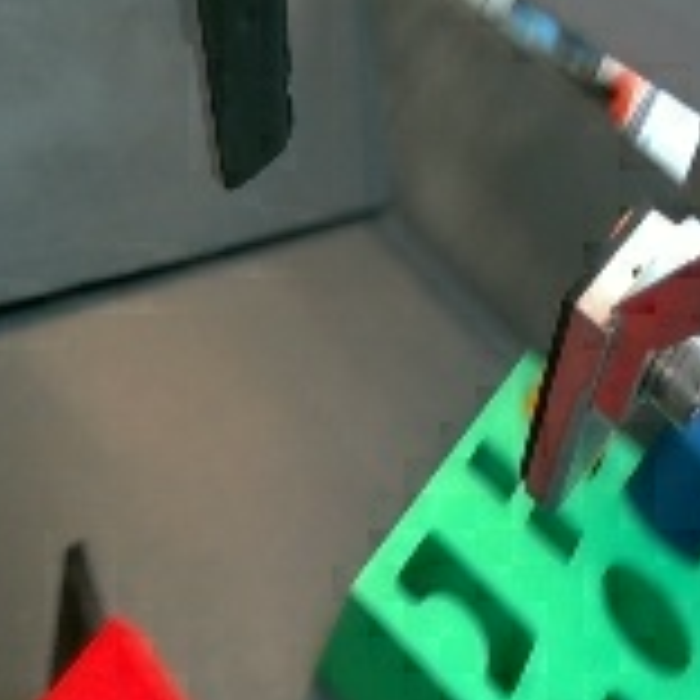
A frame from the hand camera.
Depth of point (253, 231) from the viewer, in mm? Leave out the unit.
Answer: 512
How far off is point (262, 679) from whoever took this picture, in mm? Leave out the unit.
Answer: 308
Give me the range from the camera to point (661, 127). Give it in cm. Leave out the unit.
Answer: 86
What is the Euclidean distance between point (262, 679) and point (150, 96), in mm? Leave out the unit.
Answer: 292
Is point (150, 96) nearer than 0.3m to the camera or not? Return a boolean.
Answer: false
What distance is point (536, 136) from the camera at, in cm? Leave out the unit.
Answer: 57
